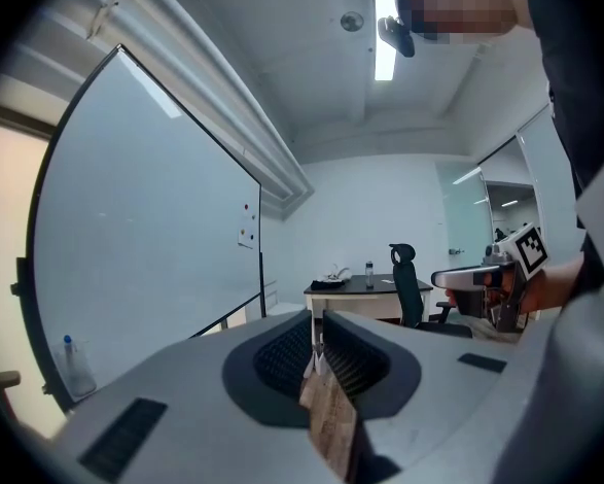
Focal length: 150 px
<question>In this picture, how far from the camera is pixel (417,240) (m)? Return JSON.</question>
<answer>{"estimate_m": 1.780}</answer>
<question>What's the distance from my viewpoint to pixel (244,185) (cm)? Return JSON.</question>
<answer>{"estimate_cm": 95.6}</answer>
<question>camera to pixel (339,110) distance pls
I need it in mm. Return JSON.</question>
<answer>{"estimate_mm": 1913}</answer>
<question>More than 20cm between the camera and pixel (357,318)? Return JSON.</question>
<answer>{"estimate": false}</answer>
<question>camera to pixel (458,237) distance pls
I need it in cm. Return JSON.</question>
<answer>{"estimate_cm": 159.8}</answer>
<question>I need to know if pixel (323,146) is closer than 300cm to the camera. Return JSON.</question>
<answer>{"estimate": true}</answer>
